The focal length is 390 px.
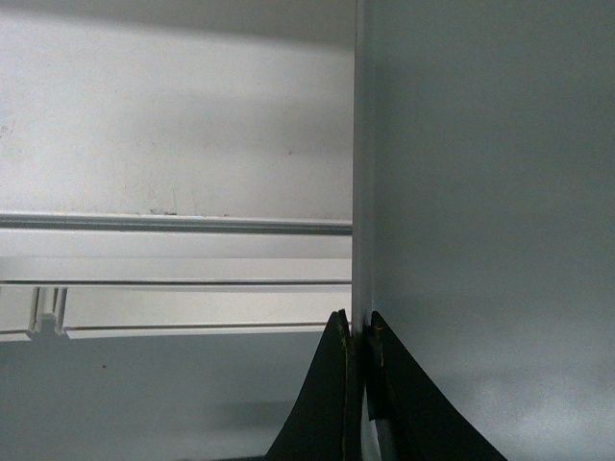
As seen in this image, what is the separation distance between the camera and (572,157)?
0.12 m

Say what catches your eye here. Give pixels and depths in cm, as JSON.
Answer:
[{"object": "tray", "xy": [480, 192], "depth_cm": 11.4}]

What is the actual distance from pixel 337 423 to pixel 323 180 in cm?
18.6

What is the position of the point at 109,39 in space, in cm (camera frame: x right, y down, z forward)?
(-12.9, -12.4, 23.9)

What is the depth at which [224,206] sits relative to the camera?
223 millimetres

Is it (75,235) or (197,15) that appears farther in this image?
(197,15)

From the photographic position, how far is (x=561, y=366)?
0.369 ft

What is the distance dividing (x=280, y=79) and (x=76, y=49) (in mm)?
124

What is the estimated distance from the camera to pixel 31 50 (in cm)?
23.0

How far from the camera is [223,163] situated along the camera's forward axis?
229 mm

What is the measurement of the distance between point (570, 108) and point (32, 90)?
0.27 metres

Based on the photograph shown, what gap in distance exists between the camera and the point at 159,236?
0.705 ft

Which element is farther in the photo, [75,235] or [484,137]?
[75,235]

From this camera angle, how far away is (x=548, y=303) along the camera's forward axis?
0.375 ft

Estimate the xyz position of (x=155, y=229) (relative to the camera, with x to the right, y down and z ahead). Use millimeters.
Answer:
(-90, -5, 216)

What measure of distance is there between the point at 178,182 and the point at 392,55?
14.9 cm

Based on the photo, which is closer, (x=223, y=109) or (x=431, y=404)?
(x=431, y=404)

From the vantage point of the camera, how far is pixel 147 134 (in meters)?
0.23
